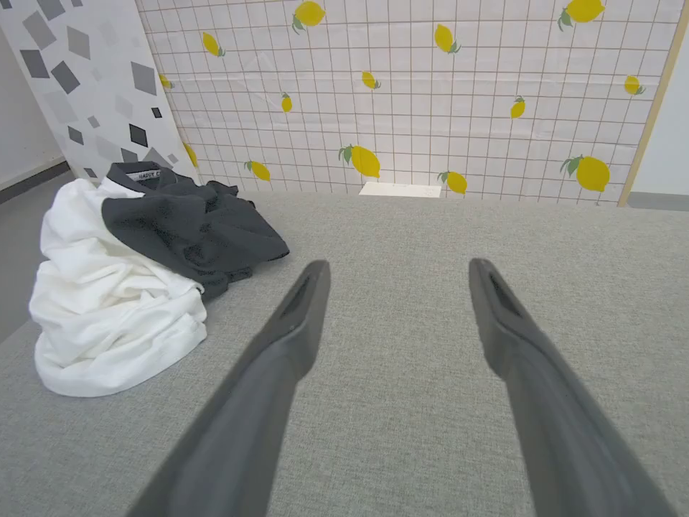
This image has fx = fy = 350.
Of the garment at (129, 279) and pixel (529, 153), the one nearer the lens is the garment at (129, 279).
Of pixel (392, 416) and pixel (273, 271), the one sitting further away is pixel (273, 271).
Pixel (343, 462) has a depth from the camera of 21.3 cm.
